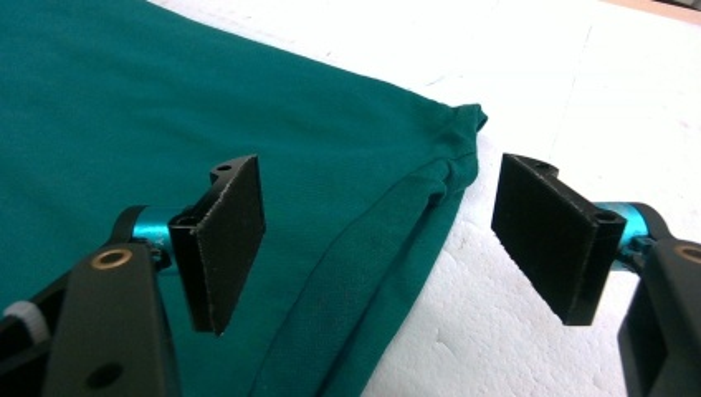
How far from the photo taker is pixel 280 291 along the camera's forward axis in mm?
139

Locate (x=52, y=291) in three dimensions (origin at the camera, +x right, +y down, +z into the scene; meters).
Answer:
(-0.055, 0.017, 0.066)

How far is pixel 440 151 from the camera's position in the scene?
0.593ft

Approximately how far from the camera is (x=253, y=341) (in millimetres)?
128

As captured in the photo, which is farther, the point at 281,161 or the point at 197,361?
the point at 281,161

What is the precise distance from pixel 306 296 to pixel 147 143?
0.383ft

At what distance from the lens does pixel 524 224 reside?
3.79 inches

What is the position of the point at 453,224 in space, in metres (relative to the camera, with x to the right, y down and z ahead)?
(0.047, 0.012, 0.161)

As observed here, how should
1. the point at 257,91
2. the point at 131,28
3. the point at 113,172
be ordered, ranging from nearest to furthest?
the point at 113,172, the point at 257,91, the point at 131,28

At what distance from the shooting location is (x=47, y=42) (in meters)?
0.232

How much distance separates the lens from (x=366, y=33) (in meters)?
0.256

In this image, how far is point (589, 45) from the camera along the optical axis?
25.4 cm

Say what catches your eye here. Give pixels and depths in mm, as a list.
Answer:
- teal cloth [164,106]: 198 mm

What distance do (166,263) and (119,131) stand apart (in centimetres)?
14.2

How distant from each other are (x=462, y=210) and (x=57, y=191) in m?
0.185

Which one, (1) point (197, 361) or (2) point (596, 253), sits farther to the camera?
(1) point (197, 361)

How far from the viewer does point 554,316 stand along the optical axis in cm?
13.6

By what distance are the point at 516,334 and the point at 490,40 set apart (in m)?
0.207
